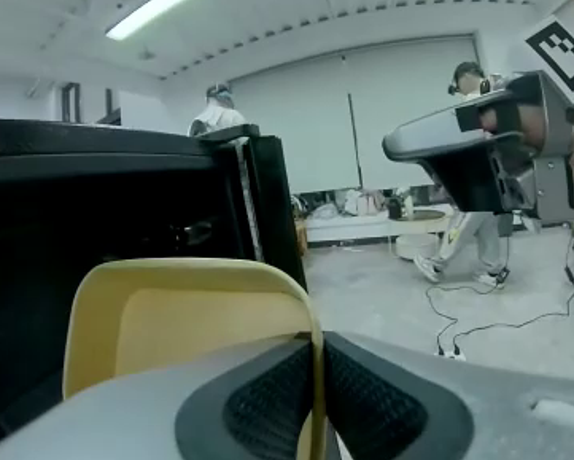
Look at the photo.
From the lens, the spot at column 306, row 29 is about 2.42 metres away.
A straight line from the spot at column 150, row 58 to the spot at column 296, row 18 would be 1.81 metres long.
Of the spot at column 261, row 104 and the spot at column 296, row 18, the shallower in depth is the spot at column 296, row 18.
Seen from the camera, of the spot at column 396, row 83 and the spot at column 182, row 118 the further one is the spot at column 182, row 118.
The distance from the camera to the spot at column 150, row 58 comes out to 2.34 metres.
